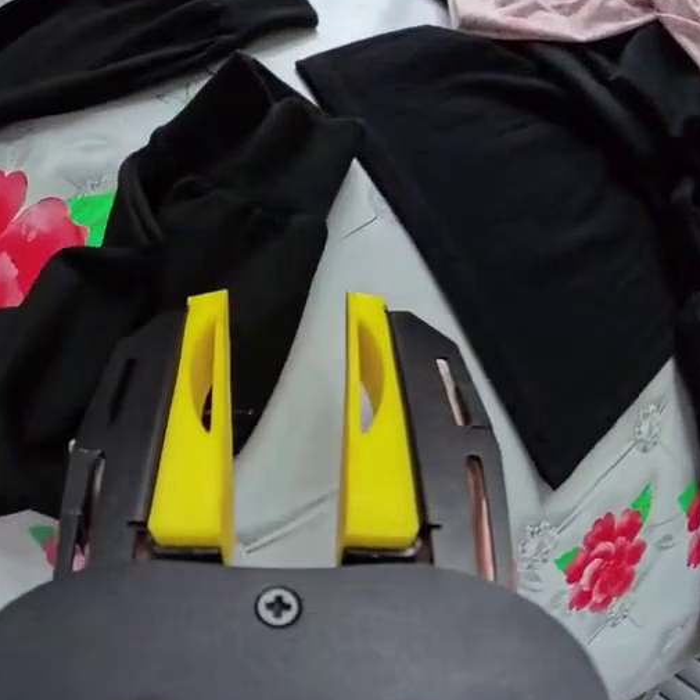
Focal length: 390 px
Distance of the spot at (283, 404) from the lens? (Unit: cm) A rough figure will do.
~20 centimeters

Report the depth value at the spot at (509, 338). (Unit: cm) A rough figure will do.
~22 centimeters

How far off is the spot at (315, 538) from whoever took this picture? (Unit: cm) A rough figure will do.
~20 centimeters

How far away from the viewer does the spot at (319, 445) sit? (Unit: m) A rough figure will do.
~0.20 meters

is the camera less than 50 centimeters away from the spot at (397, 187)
Yes

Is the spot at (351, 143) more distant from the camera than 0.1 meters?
Yes

